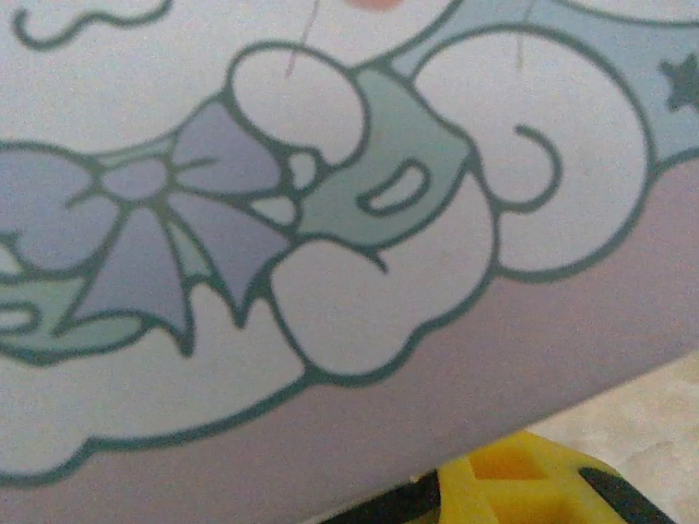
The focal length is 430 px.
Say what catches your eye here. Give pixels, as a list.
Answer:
- printed tin [328,328]
- cartoon-printed tin [328,218]

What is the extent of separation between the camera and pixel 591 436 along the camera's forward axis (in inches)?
5.60

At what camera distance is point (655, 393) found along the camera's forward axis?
0.479ft

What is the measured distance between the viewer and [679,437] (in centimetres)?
14.9

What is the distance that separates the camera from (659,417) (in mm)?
147

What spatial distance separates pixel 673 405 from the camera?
0.148 m

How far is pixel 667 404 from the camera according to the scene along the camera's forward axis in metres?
0.147

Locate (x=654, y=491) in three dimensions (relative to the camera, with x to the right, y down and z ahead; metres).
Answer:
(0.109, 0.079, 0.149)

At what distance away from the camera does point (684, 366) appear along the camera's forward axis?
0.485 ft

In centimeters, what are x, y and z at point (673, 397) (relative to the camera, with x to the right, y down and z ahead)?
(11.5, 4.6, 14.8)

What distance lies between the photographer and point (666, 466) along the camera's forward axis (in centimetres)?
14.9
